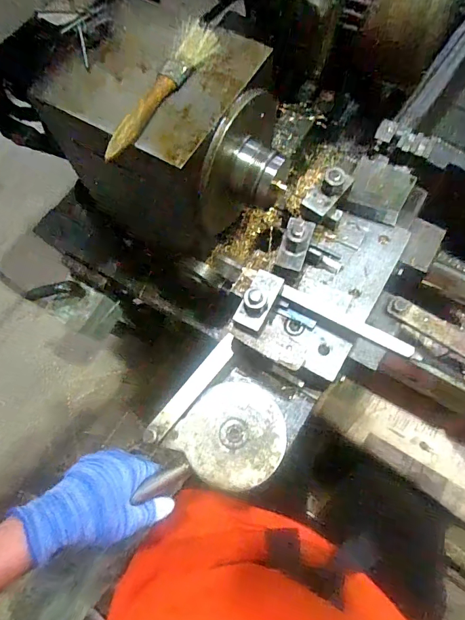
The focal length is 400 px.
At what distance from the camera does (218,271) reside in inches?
19.45

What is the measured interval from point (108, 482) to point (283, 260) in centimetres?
25.4

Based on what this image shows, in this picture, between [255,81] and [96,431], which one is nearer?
[255,81]

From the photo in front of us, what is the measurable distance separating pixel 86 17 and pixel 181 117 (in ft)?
0.46

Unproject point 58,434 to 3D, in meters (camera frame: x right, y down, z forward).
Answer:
(-0.555, 0.397, 1.275)

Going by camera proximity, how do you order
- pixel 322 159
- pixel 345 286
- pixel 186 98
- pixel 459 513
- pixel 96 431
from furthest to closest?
pixel 96 431 > pixel 322 159 > pixel 459 513 > pixel 345 286 > pixel 186 98

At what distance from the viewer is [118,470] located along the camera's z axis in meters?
0.37

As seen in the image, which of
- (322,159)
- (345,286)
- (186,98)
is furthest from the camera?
(322,159)

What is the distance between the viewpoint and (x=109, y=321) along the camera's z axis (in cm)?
75.8

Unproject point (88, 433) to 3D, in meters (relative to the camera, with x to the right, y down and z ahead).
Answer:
(-0.466, 0.398, 1.291)

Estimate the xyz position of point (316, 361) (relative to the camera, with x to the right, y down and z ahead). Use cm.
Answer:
(7.8, 4.8, 37.0)

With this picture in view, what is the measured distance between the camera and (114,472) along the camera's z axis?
0.36 metres

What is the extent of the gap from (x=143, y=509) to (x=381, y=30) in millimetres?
622

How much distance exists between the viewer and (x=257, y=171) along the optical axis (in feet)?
1.27

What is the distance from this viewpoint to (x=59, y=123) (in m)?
0.44

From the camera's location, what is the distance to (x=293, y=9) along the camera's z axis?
0.62 m

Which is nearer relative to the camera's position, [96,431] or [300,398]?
[300,398]

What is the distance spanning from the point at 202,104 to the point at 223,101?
19mm

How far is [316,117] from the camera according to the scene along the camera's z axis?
59.8 cm

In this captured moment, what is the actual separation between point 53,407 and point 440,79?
1322 mm

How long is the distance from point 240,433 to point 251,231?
26.1cm

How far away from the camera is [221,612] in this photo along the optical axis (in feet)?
0.98

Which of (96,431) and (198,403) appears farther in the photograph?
(96,431)
